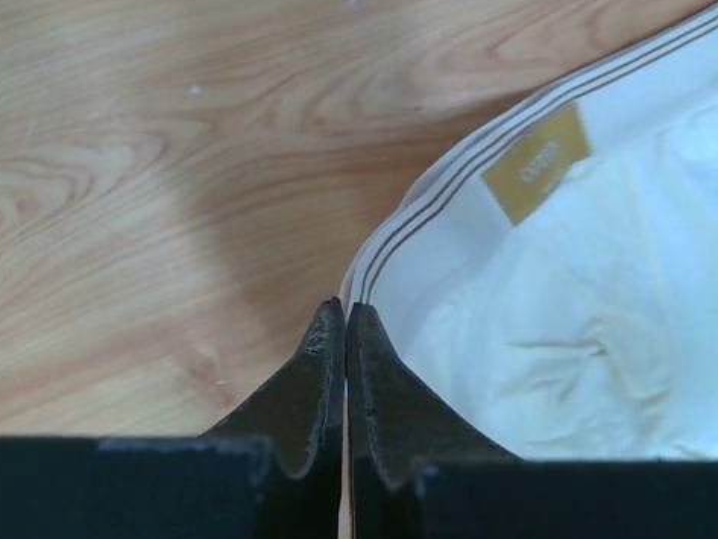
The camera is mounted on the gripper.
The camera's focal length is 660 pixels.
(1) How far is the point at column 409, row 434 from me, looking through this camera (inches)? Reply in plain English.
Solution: The range from the camera to the point at column 409, row 434 is 3.1 in.
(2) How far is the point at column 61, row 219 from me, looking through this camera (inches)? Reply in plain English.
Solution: The range from the camera to the point at column 61, row 219 is 9.3 in.
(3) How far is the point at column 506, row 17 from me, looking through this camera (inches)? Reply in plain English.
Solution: The range from the camera to the point at column 506, row 17 is 9.4 in.
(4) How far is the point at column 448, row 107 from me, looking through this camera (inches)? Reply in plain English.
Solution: The range from the camera to the point at column 448, row 107 is 9.8 in.
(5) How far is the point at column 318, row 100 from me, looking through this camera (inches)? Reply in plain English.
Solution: The range from the camera to the point at column 318, row 100 is 9.3 in.
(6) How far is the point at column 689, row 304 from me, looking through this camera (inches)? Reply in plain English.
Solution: The range from the camera to the point at column 689, row 304 is 12.0 in.
